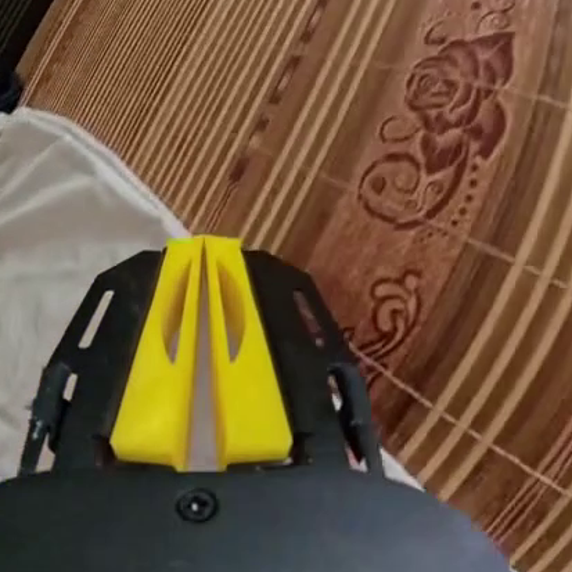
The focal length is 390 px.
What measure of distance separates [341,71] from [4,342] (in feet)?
2.23

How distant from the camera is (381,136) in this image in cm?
31.5

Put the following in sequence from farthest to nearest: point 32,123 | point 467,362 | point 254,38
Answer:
1. point 32,123
2. point 254,38
3. point 467,362

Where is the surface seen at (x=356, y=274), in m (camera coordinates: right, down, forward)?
(0.056, -0.008, 0.314)

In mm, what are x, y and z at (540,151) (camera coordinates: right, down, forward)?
(189, -83, 245)

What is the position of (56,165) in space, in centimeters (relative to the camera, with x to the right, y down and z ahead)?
(-38.7, -19.4, 55.9)

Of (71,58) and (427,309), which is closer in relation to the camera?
(427,309)

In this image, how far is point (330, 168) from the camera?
0.34m

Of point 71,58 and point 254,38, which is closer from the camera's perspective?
point 254,38

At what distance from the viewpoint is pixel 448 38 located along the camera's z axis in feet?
0.94

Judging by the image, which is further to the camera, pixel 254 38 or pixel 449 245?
pixel 254 38

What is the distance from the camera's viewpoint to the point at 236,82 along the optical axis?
0.42 m

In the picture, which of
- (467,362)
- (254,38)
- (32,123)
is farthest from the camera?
(32,123)

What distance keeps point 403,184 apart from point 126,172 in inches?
13.74

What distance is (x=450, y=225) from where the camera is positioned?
0.28 meters

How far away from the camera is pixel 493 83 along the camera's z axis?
26.4cm

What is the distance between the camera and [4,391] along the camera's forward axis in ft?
1.81

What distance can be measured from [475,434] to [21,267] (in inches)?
27.02

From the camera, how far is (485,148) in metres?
0.27

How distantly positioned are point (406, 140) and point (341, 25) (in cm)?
15.9

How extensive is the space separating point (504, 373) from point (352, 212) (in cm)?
16.9

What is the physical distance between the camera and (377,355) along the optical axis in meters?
0.30

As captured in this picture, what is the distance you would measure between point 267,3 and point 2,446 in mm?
802
